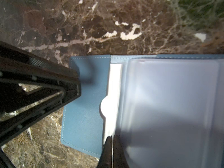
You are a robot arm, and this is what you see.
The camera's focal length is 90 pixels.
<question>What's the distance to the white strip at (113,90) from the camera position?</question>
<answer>10.0 centimeters.</answer>
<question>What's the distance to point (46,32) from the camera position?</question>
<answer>14.3 centimeters.</answer>
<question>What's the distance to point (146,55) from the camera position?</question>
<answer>9.1 centimeters.</answer>
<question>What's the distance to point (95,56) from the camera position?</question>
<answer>10.9 centimeters.</answer>
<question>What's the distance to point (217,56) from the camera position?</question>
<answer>7.1 centimeters.</answer>
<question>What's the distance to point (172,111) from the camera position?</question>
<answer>7.8 centimeters.</answer>
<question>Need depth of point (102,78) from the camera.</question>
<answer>10.6 centimeters.</answer>
